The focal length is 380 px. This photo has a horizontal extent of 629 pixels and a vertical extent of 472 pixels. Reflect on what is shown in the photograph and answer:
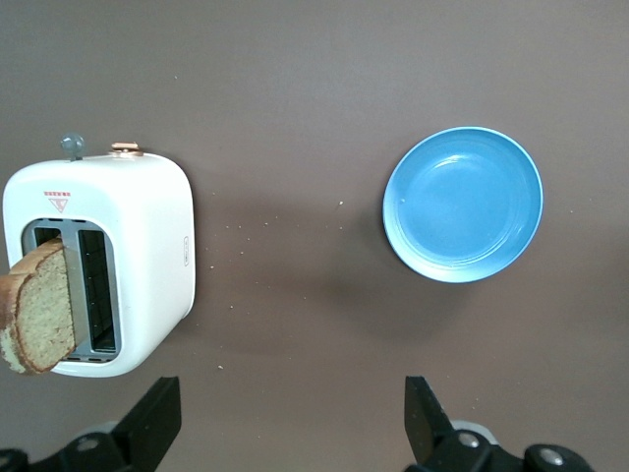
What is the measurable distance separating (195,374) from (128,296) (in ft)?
0.833

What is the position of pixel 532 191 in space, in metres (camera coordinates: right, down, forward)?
(0.267, -0.061, 0.471)

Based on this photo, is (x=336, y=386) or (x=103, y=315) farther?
(x=336, y=386)

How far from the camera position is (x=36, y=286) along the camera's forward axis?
1.068 feet

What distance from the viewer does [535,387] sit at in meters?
0.566

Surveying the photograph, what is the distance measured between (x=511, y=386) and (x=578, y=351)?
0.107 m

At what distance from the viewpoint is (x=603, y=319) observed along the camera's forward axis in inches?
21.11

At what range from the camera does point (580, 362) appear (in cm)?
55.4

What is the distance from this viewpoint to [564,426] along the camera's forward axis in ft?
1.905

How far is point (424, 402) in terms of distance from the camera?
0.410 ft

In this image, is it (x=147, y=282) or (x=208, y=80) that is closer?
(x=147, y=282)

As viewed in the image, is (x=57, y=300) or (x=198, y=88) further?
(x=198, y=88)

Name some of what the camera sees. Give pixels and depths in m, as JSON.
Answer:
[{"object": "toaster", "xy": [139, 256], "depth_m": 0.366}]

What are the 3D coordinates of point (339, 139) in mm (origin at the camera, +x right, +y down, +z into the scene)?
(28, -128, 483)

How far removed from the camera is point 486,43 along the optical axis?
45.2 cm

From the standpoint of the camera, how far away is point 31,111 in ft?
1.587

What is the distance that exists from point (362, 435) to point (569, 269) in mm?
390

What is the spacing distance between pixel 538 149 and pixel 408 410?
453 millimetres
